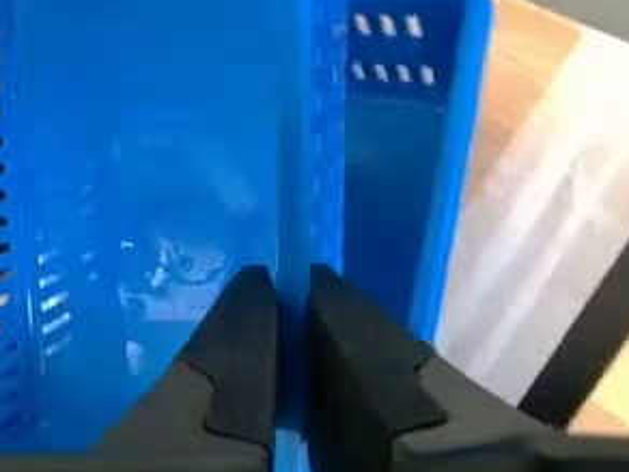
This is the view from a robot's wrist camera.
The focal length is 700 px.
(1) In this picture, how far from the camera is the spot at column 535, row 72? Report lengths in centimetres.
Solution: Around 21.3 cm.
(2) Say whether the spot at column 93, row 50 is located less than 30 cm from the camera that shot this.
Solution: yes
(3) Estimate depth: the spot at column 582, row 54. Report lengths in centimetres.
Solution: 20.9 cm or so.
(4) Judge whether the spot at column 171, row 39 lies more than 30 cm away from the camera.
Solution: no
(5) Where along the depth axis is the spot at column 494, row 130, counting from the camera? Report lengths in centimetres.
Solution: That's 21.5 cm.
